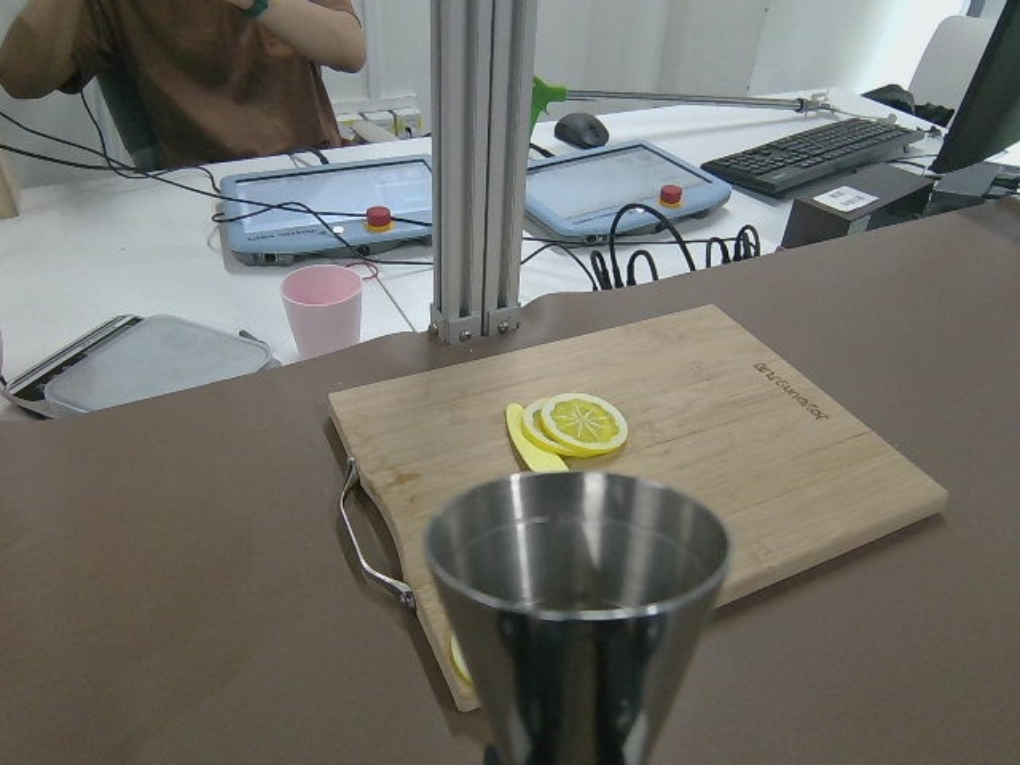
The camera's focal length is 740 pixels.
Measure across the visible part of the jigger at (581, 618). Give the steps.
Real size ≈ 5.4 cm
Endpoints: (450, 618), (705, 618)
Apparent size = 705 - 450 = 255 px
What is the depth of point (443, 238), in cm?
52.8
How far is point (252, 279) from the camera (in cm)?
85.1
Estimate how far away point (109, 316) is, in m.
0.776
